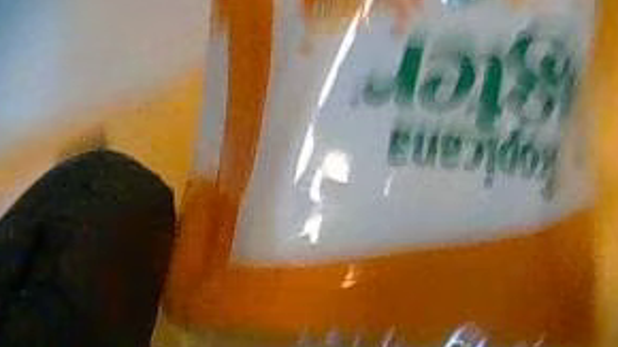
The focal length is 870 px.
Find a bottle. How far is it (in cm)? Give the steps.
Pixel: (382, 279)
Edges: (202, 111), (584, 166)
Size in pixels = sqrt((584 - 202)**2 + (166 - 111)**2) = 386 px
True size ~ 4.3 cm
Depth = focal length * true size / size in pixels = 870 * 4.3 / 386 = 9.7 cm
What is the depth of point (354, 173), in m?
0.089
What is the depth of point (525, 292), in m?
0.094
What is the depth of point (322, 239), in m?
0.088
